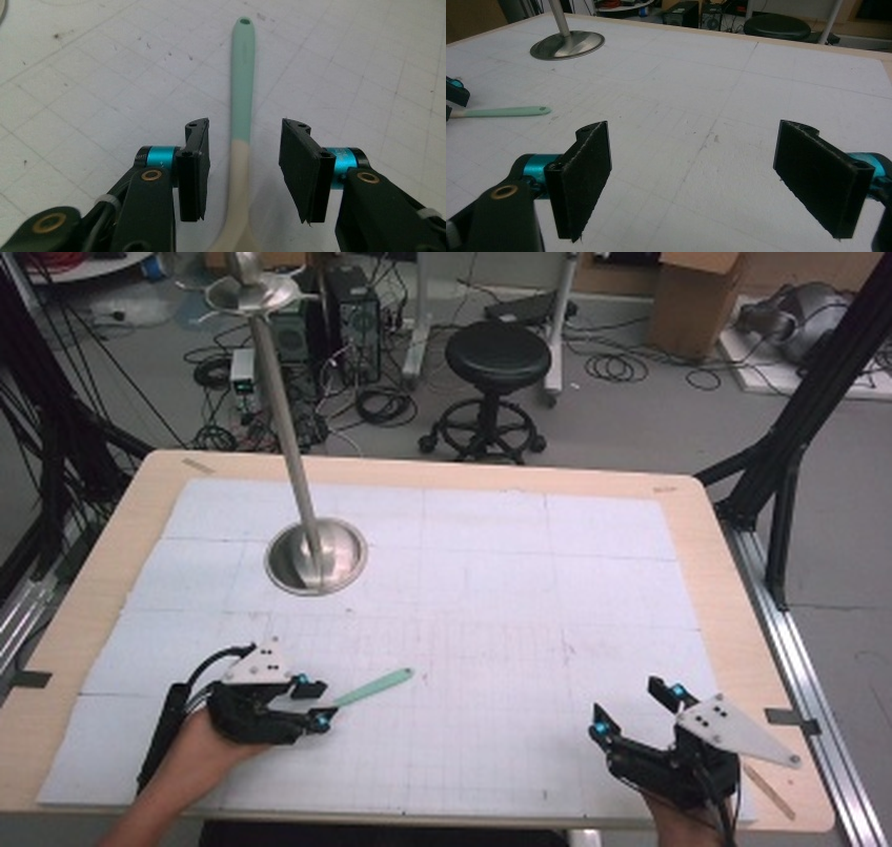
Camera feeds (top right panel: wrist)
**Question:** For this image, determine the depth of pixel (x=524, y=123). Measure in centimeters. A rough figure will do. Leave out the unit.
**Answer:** 28

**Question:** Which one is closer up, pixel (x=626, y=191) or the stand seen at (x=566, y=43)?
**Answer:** pixel (x=626, y=191)

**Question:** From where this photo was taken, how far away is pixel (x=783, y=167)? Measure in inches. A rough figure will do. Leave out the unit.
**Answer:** 4

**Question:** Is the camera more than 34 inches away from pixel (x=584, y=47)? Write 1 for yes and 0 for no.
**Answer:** 0

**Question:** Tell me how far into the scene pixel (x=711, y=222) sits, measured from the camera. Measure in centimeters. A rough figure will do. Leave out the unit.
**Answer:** 18

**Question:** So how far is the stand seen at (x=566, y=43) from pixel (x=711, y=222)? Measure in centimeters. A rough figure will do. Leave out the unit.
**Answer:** 44

